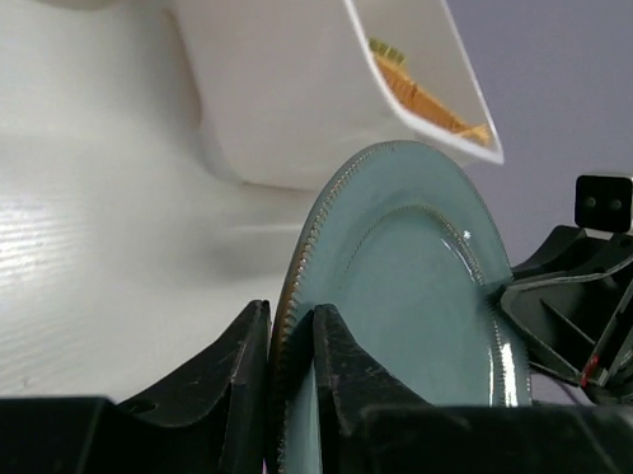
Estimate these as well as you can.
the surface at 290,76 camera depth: 351mm
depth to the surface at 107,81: 351mm
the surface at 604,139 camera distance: 691mm
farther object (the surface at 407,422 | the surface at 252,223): the surface at 252,223
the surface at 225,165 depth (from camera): 405mm
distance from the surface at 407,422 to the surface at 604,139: 781mm
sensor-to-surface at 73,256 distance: 283mm
